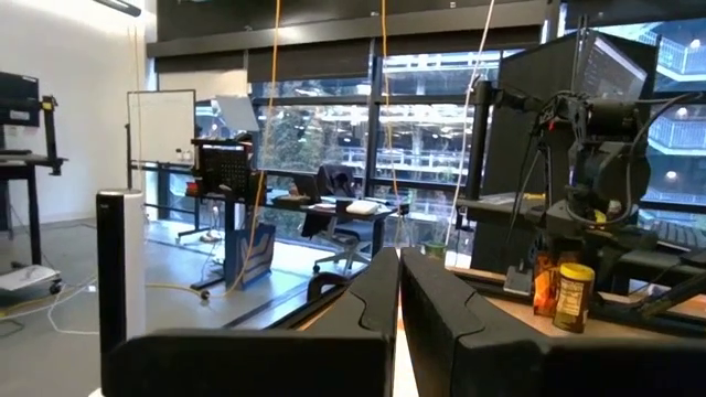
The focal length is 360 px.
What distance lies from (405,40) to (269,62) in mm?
1537

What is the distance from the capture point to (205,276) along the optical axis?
10.386 feet

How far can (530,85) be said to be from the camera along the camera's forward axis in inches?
69.70

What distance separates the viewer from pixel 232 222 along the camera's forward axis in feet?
9.833

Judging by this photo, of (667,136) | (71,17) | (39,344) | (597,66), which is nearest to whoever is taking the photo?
(597,66)

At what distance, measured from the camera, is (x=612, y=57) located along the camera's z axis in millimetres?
992

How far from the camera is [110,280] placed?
149.0 cm

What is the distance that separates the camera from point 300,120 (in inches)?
156.67

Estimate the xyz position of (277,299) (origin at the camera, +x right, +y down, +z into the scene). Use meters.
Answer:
(-0.623, 0.768, 2.819)

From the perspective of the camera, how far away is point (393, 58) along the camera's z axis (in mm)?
3614

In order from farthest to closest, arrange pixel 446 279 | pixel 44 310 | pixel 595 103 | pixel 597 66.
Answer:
pixel 44 310
pixel 597 66
pixel 595 103
pixel 446 279

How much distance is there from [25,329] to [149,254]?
1579 millimetres

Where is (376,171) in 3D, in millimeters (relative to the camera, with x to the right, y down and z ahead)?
(214, -323, 3766)

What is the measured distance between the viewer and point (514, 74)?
196.6cm

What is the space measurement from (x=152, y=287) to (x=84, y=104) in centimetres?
260.0

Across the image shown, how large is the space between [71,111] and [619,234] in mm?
5064

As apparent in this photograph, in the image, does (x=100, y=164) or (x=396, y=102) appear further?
(x=100, y=164)

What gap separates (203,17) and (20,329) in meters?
3.712

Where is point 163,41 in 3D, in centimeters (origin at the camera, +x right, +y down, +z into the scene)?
(-245.4, -205.1, 451.3)

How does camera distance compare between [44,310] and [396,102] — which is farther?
[396,102]

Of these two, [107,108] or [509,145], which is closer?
[509,145]

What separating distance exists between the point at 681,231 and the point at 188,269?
342.3 centimetres

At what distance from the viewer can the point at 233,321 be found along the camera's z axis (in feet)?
7.903
